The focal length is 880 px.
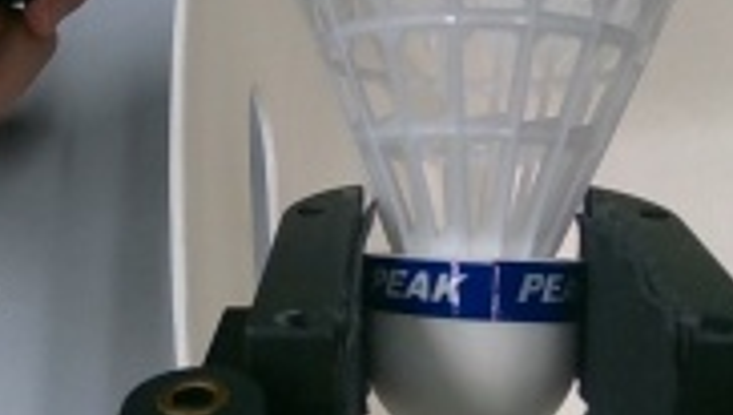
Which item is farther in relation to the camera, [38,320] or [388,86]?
[38,320]

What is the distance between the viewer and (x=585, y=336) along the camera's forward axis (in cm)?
9.5

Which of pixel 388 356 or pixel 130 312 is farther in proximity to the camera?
pixel 130 312

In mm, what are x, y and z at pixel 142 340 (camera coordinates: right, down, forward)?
(-70, 42, 279)

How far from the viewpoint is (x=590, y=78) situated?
0.09 meters

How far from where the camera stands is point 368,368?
9.6 cm

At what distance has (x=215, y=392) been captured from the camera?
0.230 feet

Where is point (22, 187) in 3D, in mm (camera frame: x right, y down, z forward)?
(-120, -7, 308)

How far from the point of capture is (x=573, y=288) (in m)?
0.09

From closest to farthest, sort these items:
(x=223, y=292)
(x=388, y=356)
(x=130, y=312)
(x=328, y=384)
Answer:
(x=328, y=384), (x=388, y=356), (x=223, y=292), (x=130, y=312)

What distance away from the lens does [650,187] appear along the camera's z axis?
287mm

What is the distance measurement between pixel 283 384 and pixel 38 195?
257 millimetres

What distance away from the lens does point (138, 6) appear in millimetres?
344

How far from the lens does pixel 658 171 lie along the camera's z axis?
0.29m

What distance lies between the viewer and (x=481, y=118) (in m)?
0.09

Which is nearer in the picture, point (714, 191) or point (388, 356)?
point (388, 356)

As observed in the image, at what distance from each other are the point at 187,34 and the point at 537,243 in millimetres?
75

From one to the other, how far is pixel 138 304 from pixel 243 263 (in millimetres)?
146

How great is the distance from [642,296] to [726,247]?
8.55 inches

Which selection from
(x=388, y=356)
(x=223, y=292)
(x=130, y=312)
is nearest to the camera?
(x=388, y=356)

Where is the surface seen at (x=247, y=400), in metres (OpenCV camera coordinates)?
(-0.009, 0.015, 0.069)

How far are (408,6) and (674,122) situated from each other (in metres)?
0.23
